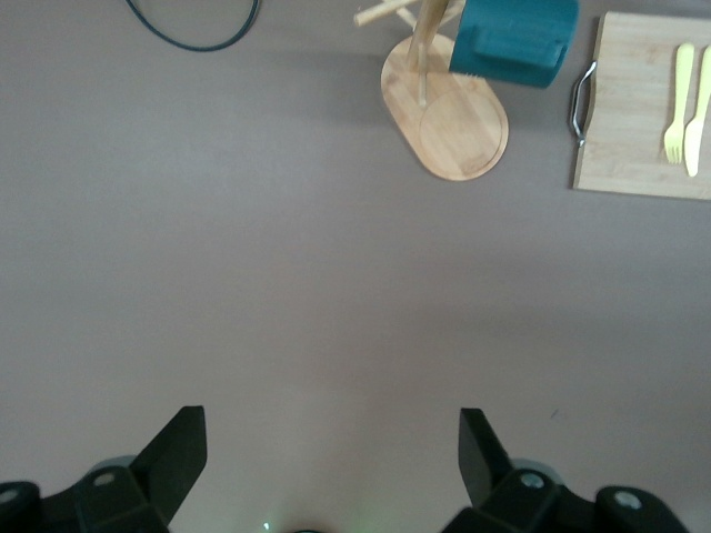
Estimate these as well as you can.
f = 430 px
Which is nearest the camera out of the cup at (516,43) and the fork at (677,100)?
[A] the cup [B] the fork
[A]
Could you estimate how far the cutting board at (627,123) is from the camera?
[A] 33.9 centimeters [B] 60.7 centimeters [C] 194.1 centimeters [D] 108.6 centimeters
[B]
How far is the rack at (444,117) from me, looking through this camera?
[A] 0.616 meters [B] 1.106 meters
[A]
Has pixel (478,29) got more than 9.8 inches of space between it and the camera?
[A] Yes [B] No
[A]
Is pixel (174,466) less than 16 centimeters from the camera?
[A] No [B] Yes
[B]
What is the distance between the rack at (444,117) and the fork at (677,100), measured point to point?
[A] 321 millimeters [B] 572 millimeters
[A]
